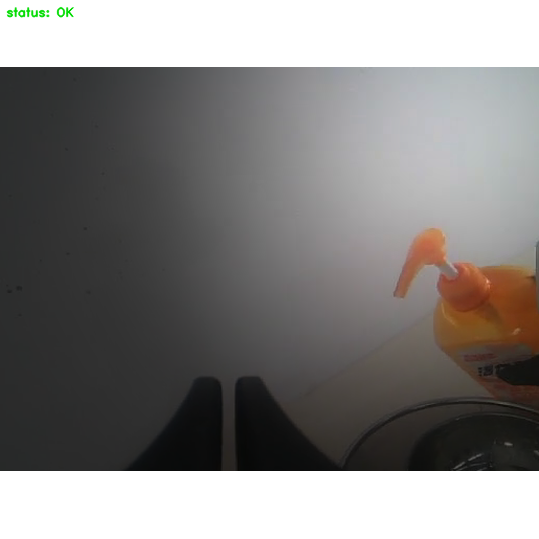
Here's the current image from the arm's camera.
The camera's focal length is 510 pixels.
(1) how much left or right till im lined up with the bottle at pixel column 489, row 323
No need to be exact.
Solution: right 21 cm
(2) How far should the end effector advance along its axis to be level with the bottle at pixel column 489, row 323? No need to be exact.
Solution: 29 cm
